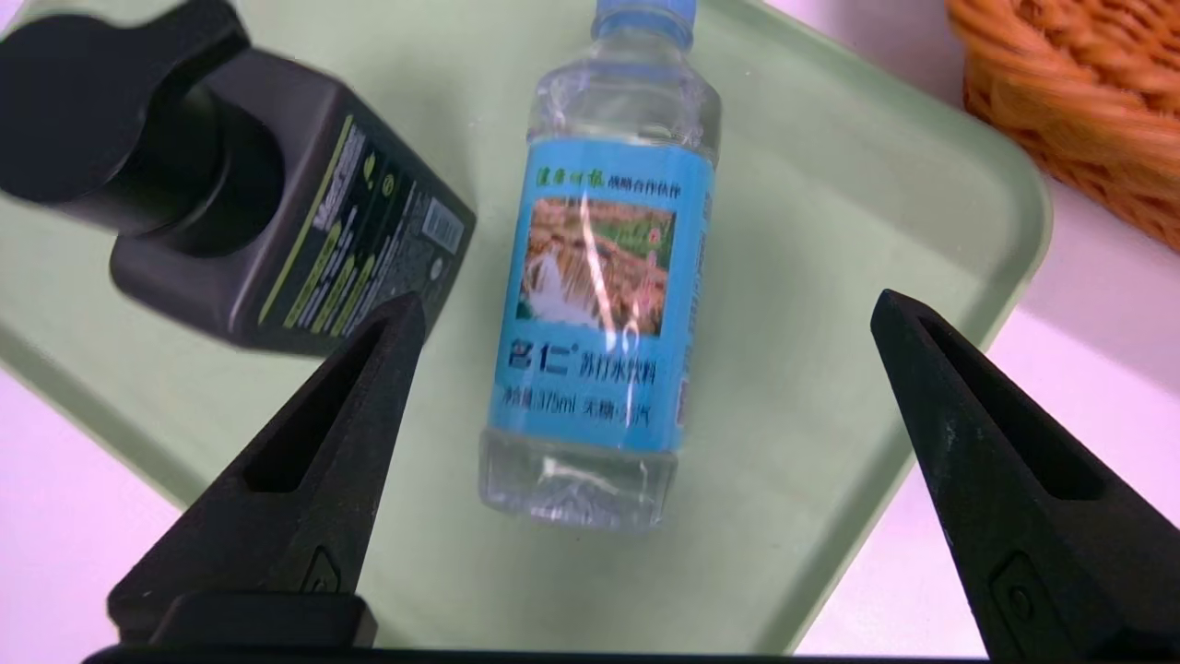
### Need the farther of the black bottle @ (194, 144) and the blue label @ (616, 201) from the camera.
blue label

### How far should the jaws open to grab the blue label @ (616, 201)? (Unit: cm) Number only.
5.2

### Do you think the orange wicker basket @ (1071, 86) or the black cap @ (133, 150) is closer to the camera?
black cap

